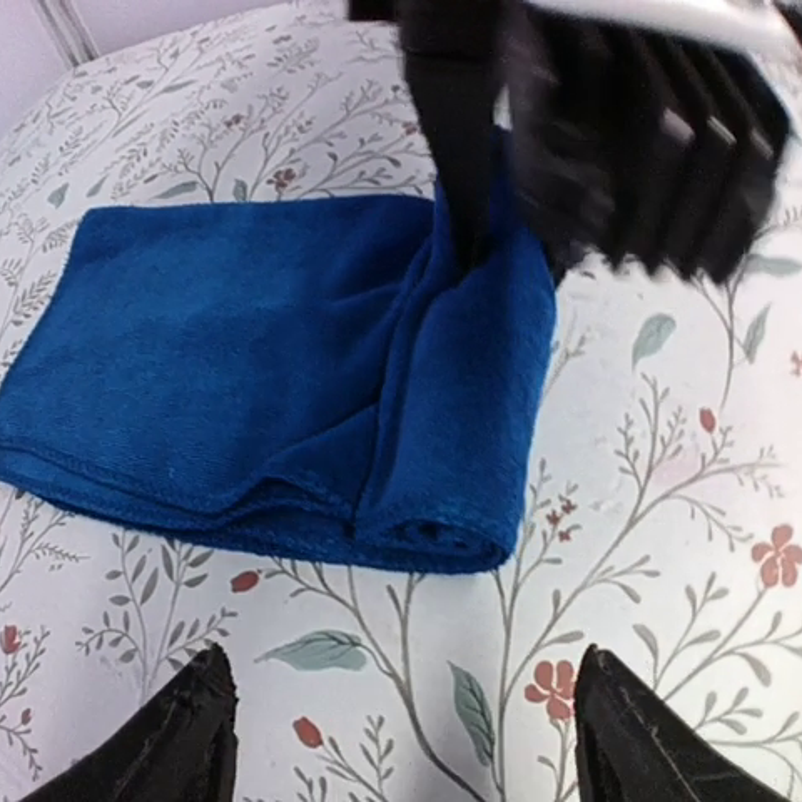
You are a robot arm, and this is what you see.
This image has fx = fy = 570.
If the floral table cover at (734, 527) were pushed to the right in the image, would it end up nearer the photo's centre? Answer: no
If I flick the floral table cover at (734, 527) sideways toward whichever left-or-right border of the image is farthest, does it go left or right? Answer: left
